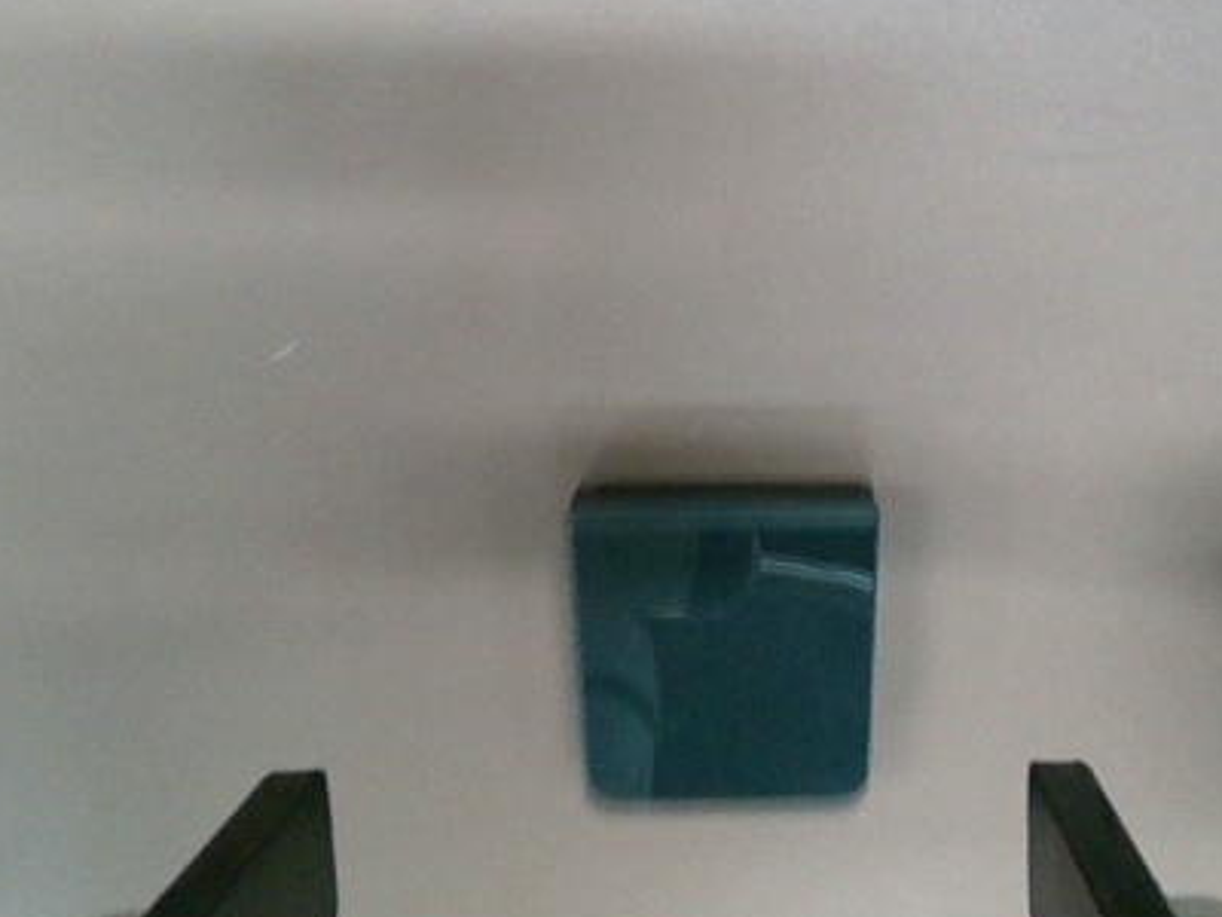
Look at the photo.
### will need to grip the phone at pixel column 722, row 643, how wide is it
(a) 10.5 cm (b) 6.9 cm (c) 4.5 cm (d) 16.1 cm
b

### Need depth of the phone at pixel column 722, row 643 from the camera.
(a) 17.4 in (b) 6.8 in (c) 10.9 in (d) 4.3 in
c

